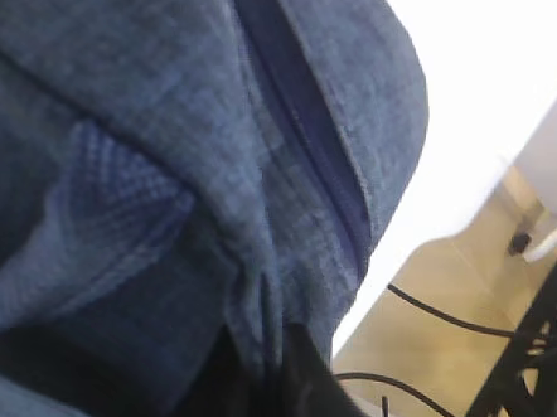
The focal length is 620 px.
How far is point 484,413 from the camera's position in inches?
20.13

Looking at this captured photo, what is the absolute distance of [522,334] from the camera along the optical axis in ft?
1.679

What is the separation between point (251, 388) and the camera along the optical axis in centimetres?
9.6

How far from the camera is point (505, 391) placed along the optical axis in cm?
51.0

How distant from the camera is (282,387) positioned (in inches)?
3.71

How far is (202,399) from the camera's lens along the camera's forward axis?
0.290 ft

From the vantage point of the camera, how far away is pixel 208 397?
8.9 cm
